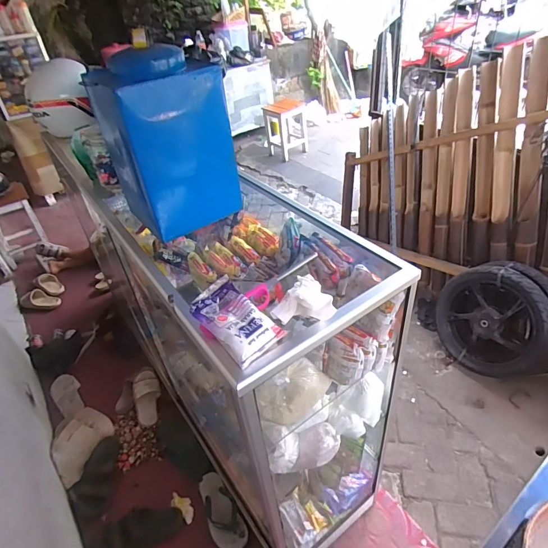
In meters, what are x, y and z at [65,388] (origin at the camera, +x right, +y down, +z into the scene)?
(-0.867, 0.476, 1.598)

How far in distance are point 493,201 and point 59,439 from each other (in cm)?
197.6

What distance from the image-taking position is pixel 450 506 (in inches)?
50.43

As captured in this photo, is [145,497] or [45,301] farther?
[45,301]

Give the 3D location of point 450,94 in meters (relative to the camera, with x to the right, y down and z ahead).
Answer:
(0.772, -0.789, 1.681)

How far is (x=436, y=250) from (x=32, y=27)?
2465 mm

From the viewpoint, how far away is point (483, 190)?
1.663 meters

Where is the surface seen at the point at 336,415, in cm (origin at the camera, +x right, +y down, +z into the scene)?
(13.8, 31.3, 84.6)

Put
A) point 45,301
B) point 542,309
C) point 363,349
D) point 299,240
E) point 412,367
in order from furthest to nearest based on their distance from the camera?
1. point 45,301
2. point 412,367
3. point 542,309
4. point 299,240
5. point 363,349

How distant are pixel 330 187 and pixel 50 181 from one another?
73.85 inches

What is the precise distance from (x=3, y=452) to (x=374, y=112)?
2.114 meters

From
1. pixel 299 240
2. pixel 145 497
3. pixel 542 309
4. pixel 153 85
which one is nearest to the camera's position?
pixel 153 85

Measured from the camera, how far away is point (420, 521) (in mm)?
1255

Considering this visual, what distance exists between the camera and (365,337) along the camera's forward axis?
2.354 ft

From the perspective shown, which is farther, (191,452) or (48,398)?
(48,398)

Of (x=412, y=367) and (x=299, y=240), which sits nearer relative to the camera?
(x=299, y=240)

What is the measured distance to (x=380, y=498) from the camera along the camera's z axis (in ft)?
4.023

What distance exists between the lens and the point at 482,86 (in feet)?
5.107

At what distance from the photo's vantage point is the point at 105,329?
1806 mm

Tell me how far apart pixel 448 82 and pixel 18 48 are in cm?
225.0

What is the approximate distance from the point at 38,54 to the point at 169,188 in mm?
2081

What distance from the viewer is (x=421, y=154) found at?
1840 mm

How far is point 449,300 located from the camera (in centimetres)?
166.5
